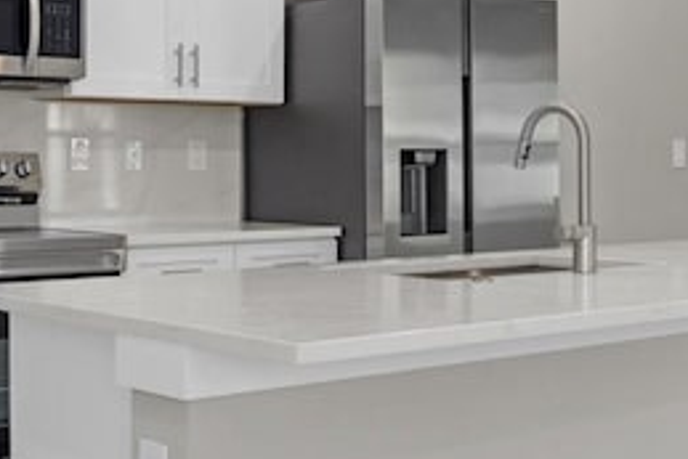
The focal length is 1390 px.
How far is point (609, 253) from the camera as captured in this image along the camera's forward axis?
3.54 m

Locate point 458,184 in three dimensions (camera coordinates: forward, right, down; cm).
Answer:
(481, 40, -16)

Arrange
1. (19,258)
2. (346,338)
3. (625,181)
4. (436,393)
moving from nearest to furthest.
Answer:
(346,338)
(436,393)
(19,258)
(625,181)

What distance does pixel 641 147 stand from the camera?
5714 millimetres

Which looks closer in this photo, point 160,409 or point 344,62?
point 160,409

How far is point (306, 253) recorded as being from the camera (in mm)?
4721

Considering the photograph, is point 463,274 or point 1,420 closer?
point 463,274

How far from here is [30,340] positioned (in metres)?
2.60

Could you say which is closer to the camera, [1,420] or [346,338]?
[346,338]

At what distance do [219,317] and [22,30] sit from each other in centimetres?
228

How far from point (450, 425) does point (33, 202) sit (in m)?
2.41

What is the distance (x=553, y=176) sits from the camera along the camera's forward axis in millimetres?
5086

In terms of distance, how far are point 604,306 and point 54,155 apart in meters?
2.77

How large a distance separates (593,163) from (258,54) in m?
1.48

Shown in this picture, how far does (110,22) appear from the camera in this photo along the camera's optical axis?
4.54 meters

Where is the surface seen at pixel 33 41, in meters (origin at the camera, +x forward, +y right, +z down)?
(4.16, -0.94, -0.57)

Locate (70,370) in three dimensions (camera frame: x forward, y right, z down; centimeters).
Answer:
(248, -48, 25)

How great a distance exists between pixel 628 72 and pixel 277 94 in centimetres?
158

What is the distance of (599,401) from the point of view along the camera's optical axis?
2.84 metres

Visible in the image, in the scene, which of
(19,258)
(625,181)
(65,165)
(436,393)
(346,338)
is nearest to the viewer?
(346,338)

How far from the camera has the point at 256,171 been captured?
5.16m

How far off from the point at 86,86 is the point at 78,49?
0.24m

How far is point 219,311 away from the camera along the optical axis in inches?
87.2
